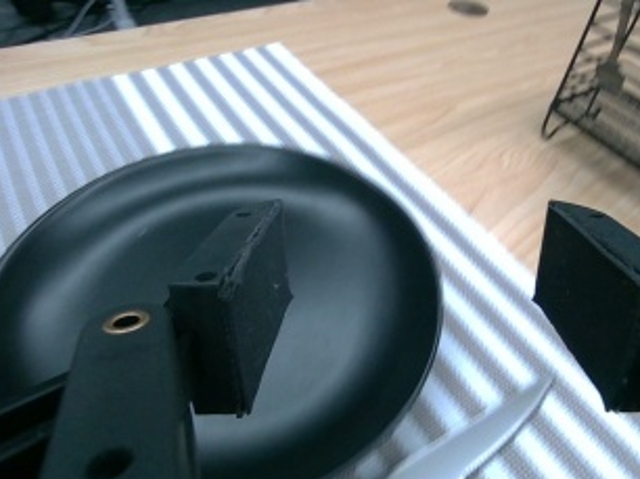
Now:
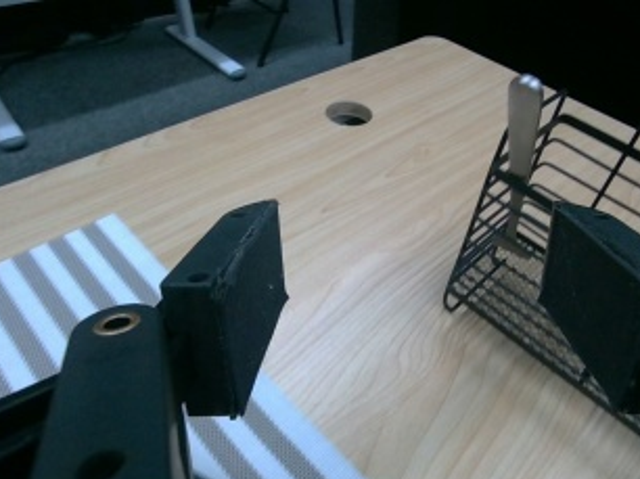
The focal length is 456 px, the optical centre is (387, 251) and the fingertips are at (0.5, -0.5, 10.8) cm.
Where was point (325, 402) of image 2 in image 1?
[441, 170]
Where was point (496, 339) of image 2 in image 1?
[586, 161]
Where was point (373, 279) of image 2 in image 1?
[483, 110]
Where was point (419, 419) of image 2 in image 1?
[515, 194]
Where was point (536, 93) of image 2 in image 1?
out of view
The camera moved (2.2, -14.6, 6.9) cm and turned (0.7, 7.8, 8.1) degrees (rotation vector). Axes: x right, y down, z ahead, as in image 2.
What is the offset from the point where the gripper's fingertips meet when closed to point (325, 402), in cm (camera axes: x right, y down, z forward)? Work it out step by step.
Same point in image 1: (441, 170)
Lens distortion: small
With the camera's turn undone = (441, 170) rotated by (-0.7, -7.8, -8.1) degrees = (367, 174)
Shift in y = 174 - 402 = -228 px
Pixels from centre = 174 - 251 = -77 px
Depth = (focal length · move down - pixels from centre · move ahead) / shift = (456 · (-14.6) - (-77) · 6.9) / (-228) = (-6657.6 - (-531.3)) / (-228) = -6126.3 / (-228) = 26.9 cm
Right of the camera = (x - centre x) · depth / focal length = (325 - 387) · 26.9 / 456 = -3.7 cm
Down from the camera = (y - centre y) · depth / focal length = (402 - 251) · 26.9 / 456 = 8.9 cm
From the fingertips = (right, down, depth) - fingertips = (-3.7, 8.9, 26.9) - (0.5, -0.5, 10.8) = (-4.2, 9.4, 16.1) cm
Would the fingertips close on that exact spot? no
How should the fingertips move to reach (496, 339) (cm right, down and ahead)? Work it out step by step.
Same point in image 1: (586, 161)
Lens distortion: small
With the camera's turn undone = (586, 161) rotated by (-0.7, -7.8, -8.1) degrees = (502, 149)
Shift in y = 149 - 339 = -190 px
Pixels from centre = 149 - 251 = -102 px
Depth = (focal length · move down - pixels from centre · move ahead) / shift = (456 · (-14.6) - (-102) · 6.9) / (-190) = (-6657.6 - (-703.8)) / (-190) = -5953.8 / (-190) = 31.3 cm
Right of the camera = (x - centre x) · depth / focal length = (496 - 387) · 31.3 / 456 = 7.5 cm
Down from the camera = (y - centre y) · depth / focal length = (339 - 251) · 31.3 / 456 = 6.0 cm
From the fingertips = (right, down, depth) - fingertips = (7.5, 6.0, 31.3) - (0.5, -0.5, 10.8) = (7.0, 6.5, 20.5) cm
Would the fingertips close on that exact spot? no
